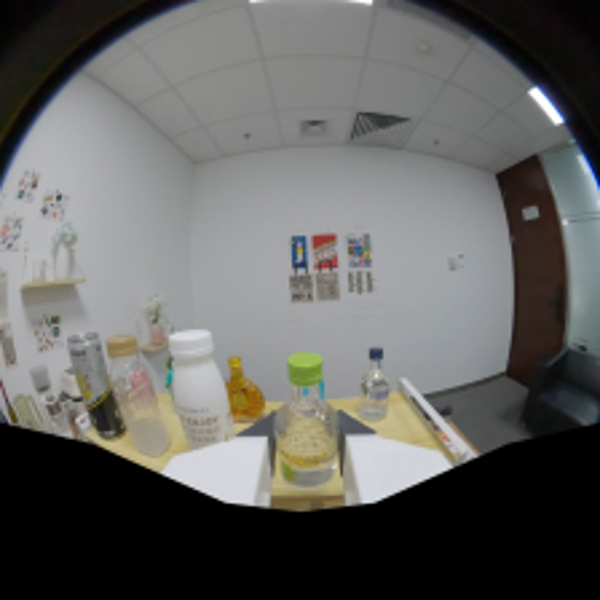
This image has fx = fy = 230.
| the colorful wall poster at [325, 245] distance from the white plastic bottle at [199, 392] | 74.5 in. |
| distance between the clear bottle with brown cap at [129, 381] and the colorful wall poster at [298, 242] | 74.1 in. |
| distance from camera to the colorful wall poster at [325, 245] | 76.9 in. |
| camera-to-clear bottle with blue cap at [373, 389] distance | 10.5 in. |
